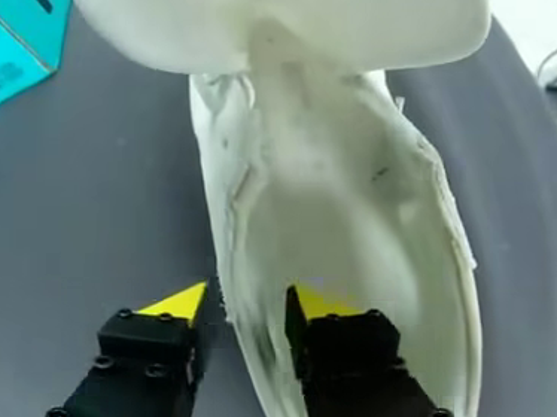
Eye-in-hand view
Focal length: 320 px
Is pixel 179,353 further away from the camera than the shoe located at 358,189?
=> no
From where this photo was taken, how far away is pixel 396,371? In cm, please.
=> 7.8 cm
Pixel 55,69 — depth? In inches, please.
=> 7.6 in
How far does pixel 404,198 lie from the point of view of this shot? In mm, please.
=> 159 mm
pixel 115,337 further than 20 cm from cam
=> no
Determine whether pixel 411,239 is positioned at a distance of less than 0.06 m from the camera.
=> no
